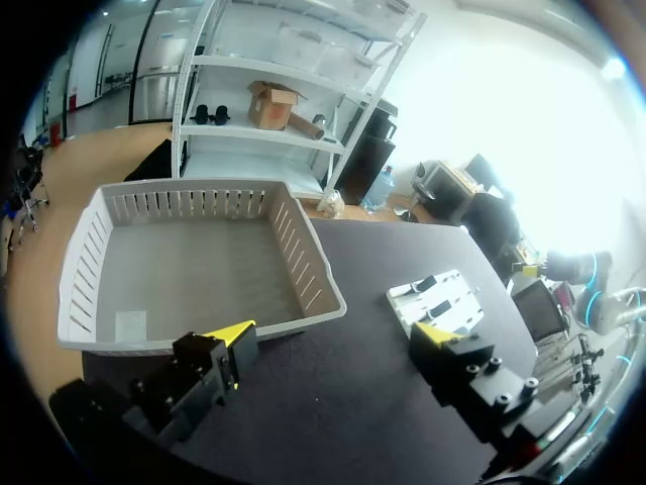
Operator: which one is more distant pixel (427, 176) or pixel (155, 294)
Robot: pixel (427, 176)
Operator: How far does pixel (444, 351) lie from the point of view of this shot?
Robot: 0.070 metres
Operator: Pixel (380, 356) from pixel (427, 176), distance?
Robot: 2.648 metres
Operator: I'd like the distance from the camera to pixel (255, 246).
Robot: 0.329 metres
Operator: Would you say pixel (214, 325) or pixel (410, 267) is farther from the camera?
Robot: pixel (410, 267)
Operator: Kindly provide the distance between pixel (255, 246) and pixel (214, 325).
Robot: 0.148 metres
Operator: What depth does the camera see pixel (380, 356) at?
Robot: 0.281 metres
